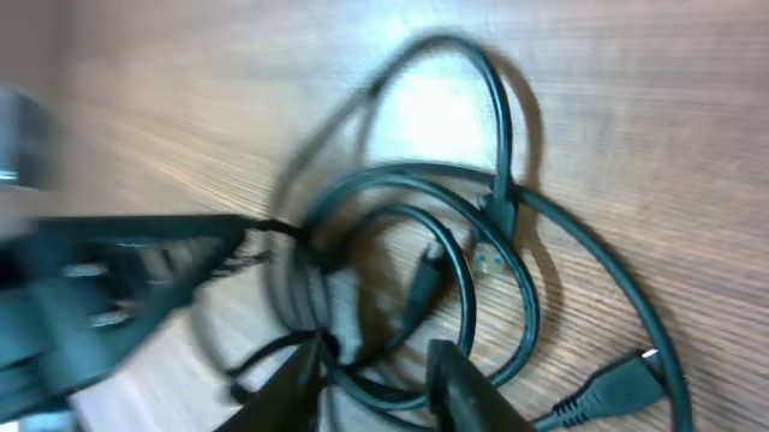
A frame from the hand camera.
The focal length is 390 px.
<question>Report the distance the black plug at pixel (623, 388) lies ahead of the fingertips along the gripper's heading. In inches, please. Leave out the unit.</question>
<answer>0.9</answer>
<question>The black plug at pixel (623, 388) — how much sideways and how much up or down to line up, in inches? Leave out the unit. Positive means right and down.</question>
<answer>[+3.2, +1.4]</answer>
